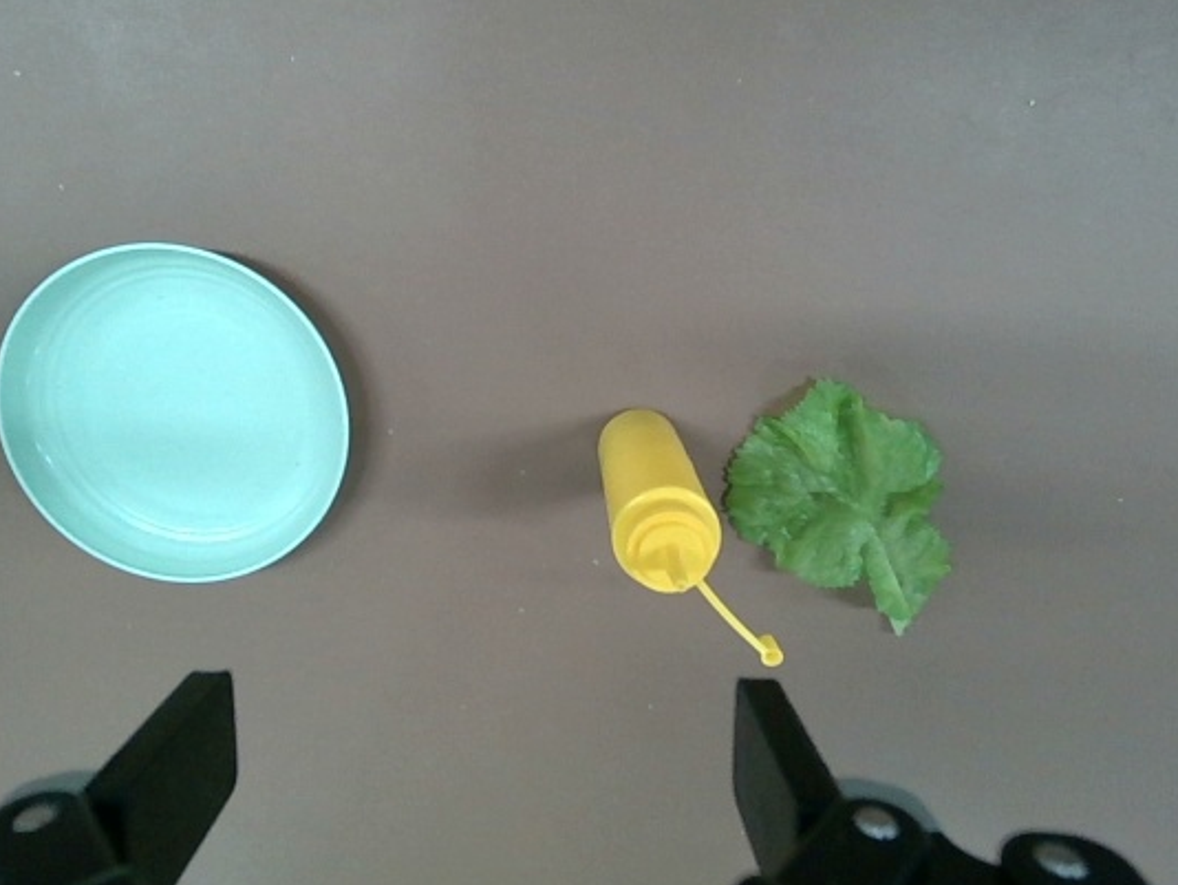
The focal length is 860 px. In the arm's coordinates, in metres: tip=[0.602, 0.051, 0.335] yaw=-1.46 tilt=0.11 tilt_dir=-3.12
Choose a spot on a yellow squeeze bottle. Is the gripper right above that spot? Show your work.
Yellow squeeze bottle: pixel (658, 499)
Spot straight below the gripper: (528, 359)
Offset right in the image ≈ 0.057 m
Offset up in the image ≈ -0.036 m
Image right, in the arm's axes = (cos(yaw), sin(yaw)) = (cos(-1.46), sin(-1.46)) = (0.111, -0.994)
Image up, in the arm's axes = (-sin(yaw), cos(yaw)) = (0.994, 0.111)
Move = offset right × image right + offset up × image up = 0.057 × (0.111, -0.994) + (-0.036) × (0.994, 0.111) = (-0.029, -0.061) m
Target = tip + move = (0.602, 0.051) + (-0.029, -0.061) = (0.573, -0.010) m
Distance to move = √((-0.029)² + (-0.061)²) = 0.068 m
Lined up (within 0.02 m)? 0.068 ≥ 0.02, so no
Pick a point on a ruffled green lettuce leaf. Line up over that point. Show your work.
Ruffled green lettuce leaf: pixel (839, 499)
Spot straight below the gripper: (528, 359)
Offset right in the image ≈ 0.182 m
Offset up in the image ≈ -0.085 m
Image right, in the arm's axes = (cos(yaw), sin(yaw)) = (cos(-1.46), sin(-1.46)) = (0.111, -0.994)
Image up, in the arm's axes = (-sin(yaw), cos(yaw)) = (0.994, 0.111)
Move = offset right × image right + offset up × image up = 0.182 × (0.111, -0.994) + (-0.085) × (0.994, 0.111) = (-0.064, -0.190) m
Target = tip + move = (0.602, 0.051) + (-0.064, -0.190) = (0.538, -0.139) m
Distance to move = √((-0.064)² + (-0.190)²) = 0.200 m
Already lined up (within 0.02 m)? 0.200 ≥ 0.02, so no
